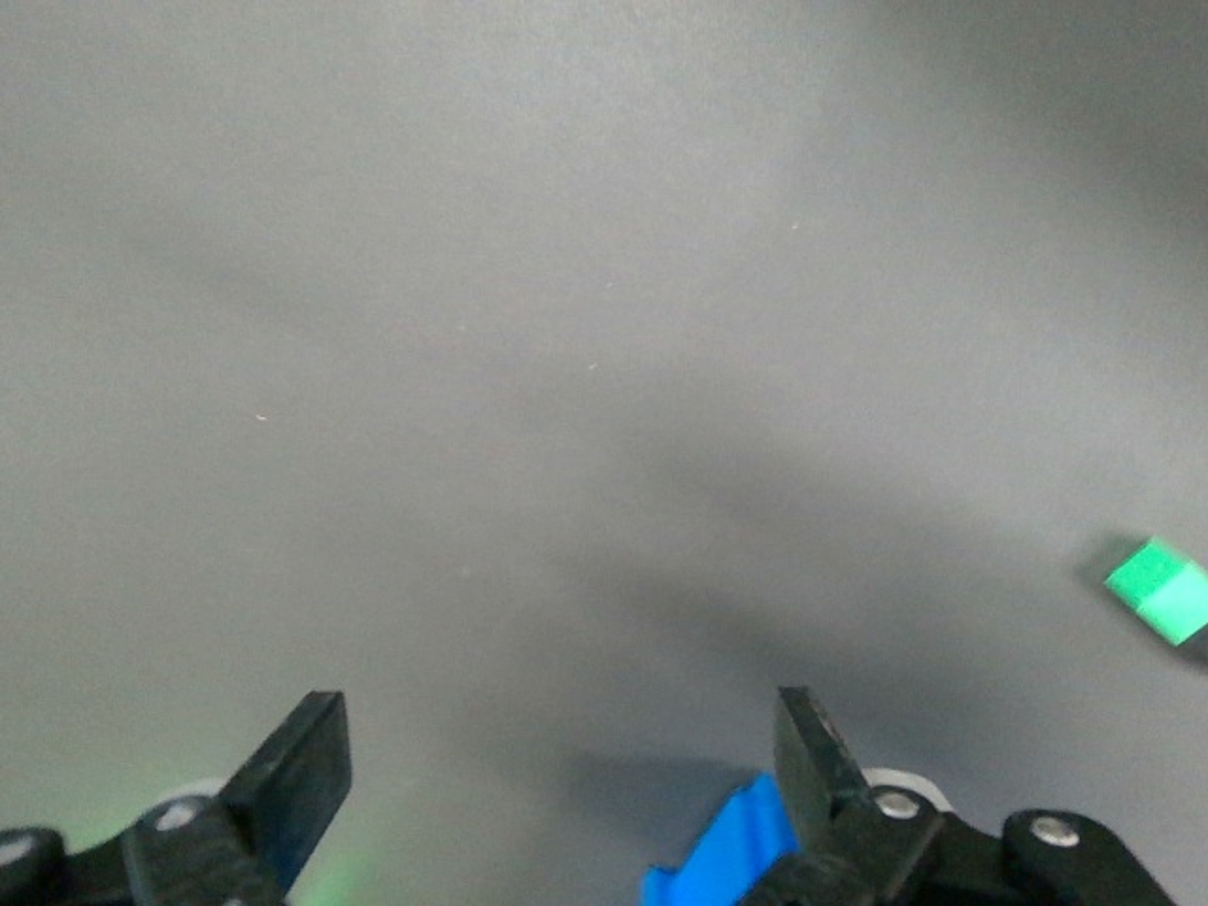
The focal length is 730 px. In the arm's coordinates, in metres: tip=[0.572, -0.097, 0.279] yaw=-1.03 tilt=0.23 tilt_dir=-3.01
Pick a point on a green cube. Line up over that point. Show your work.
Green cube: at (1159, 584)
Where the gripper would land: (636, 425)
Error right in the image: about 0.293 m
Error up in the image: about -0.080 m
Image right, in the arm's axes = (cos(yaw), sin(yaw)) = (cos(-1.03), sin(-1.03)) = (0.515, -0.857)
Image up, in the arm's axes = (-sin(yaw), cos(yaw)) = (0.857, 0.515)
Move = error right * image right + error up * image up = 0.293 * (0.515, -0.857) + (-0.080) * (0.857, 0.515) = (0.082, -0.292) m
New position = tip + move = (0.572, -0.097) + (0.082, -0.292) = (0.654, -0.389) m
Distance to move = sqrt(0.082^2 + (-0.292)^2) = 0.303 m
Lined up to begin with (within 0.02 m)? 0.303 >= 0.02, so no
